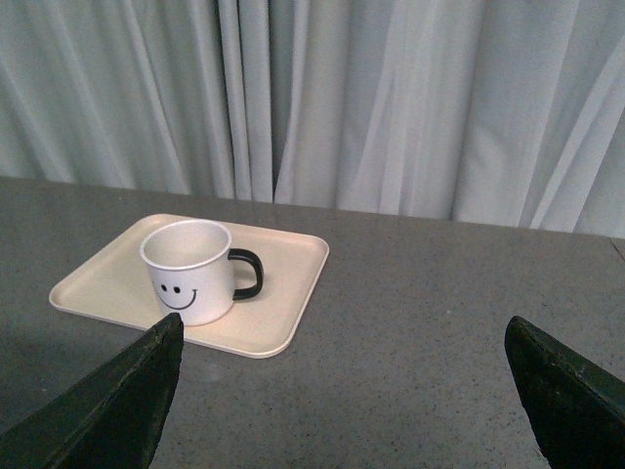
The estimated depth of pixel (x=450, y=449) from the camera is 0.311 meters.
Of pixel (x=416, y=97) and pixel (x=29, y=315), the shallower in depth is pixel (x=29, y=315).
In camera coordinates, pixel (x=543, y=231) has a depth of 0.583 meters.
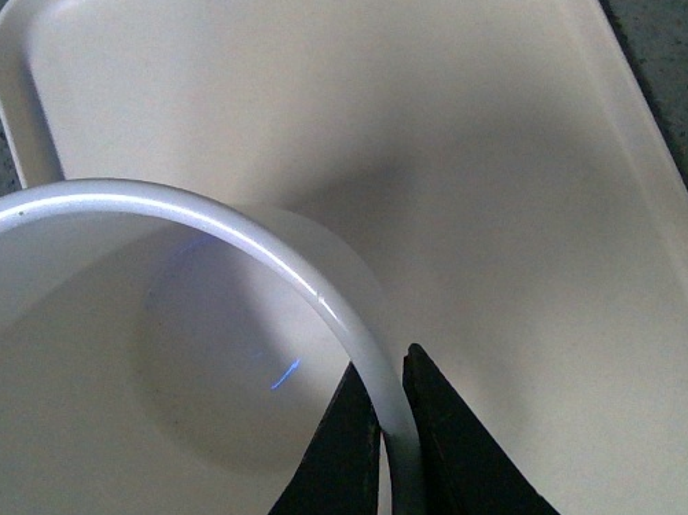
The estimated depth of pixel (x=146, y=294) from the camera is 0.163 meters.
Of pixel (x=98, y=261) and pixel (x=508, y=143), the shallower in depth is pixel (x=98, y=261).
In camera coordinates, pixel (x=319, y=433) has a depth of 0.075 meters.
